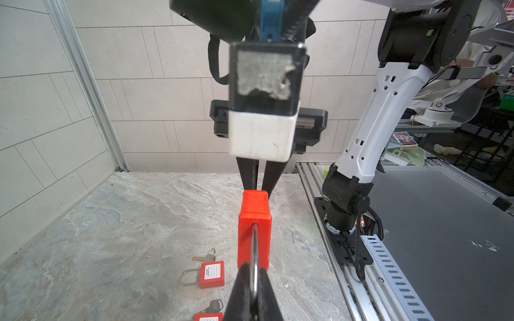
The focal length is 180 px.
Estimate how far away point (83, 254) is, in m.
0.413
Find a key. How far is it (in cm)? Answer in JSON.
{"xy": [216, 306], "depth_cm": 32.1}
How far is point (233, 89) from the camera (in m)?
0.078
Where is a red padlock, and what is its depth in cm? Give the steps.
Location: (256, 214)
Endpoints: (238, 229), (270, 231)
Span in the image = sqrt((270 - 238)^2 + (231 - 229)^2) = 32 px
True span: about 2.0 cm
Distance from the camera = focal length * true span / span in the image = 180 * 2.0 / 32 = 11.2 cm
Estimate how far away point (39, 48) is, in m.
0.476
